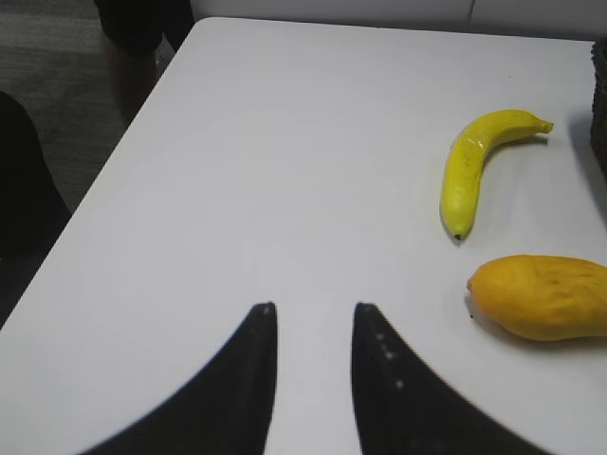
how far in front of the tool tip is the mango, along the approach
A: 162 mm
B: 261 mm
A
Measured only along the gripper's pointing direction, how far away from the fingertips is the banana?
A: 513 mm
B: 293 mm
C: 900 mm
B
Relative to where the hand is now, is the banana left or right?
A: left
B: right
B
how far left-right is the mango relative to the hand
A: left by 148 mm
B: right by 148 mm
B
